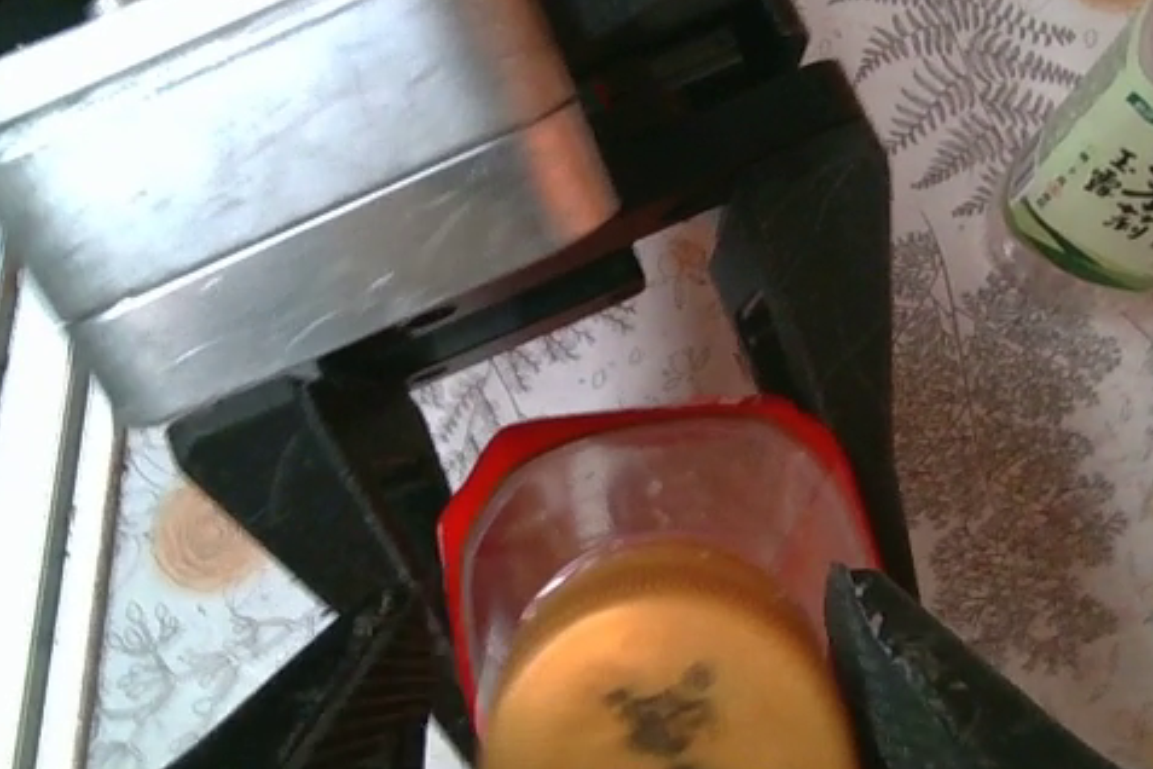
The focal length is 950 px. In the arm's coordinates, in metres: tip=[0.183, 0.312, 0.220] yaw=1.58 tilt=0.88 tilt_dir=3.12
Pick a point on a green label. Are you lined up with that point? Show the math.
Green label: at (1132, 187)
Spot straight below the gripper: (627, 621)
Error right in the image ≈ 0.149 m
Error up in the image ≈ 0.126 m
Image right, in the arm's axes = (cos(yaw), sin(yaw)) = (cos(1.58), sin(1.58)) = (-0.009, 1.000)
Image up, in the arm's axes = (-sin(yaw), cos(yaw)) = (-1.000, -0.009)
Move = error right × image right + error up × image up = 0.149 × (-0.009, 1.000) + 0.126 × (-1.000, -0.009) = (-0.127, 0.148) m
New position = tip + move = (0.183, 0.312) + (-0.127, 0.148) = (0.056, 0.460) m
Distance to move = √((-0.127)² + 0.148²) = 0.195 m
Lined up (within 0.02 m)? 0.195 ≥ 0.02, so no
